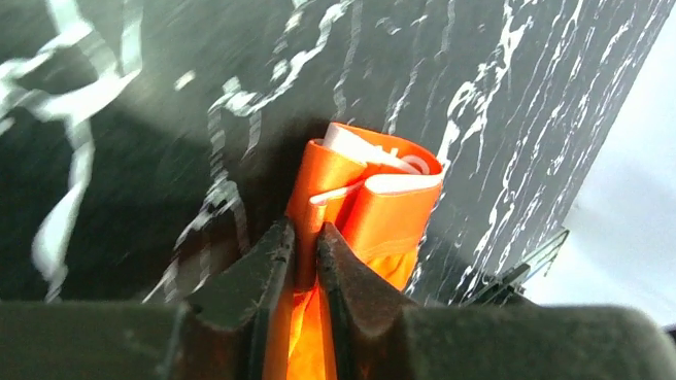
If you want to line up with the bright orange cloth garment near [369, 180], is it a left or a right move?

right

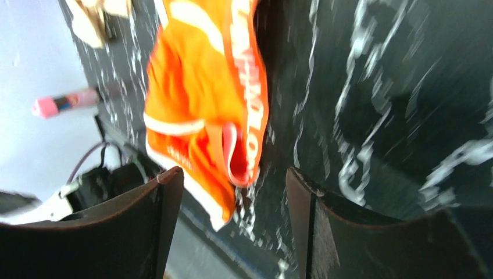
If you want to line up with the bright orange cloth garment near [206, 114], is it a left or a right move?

left

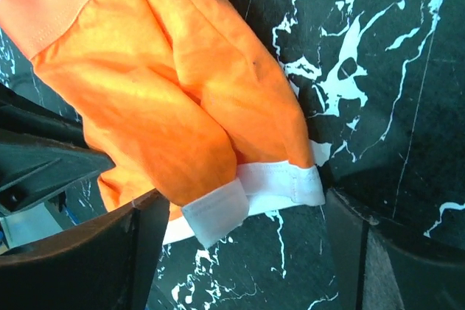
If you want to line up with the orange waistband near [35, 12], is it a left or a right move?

left

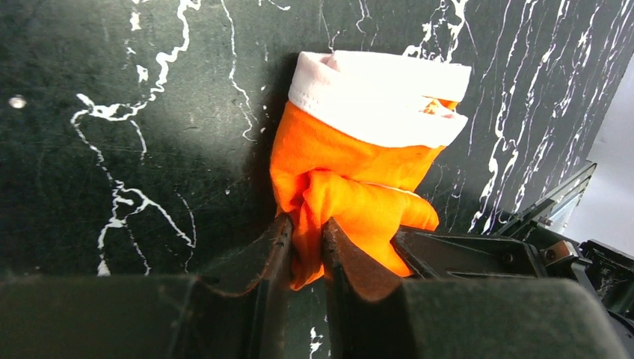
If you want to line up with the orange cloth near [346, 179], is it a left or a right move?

right

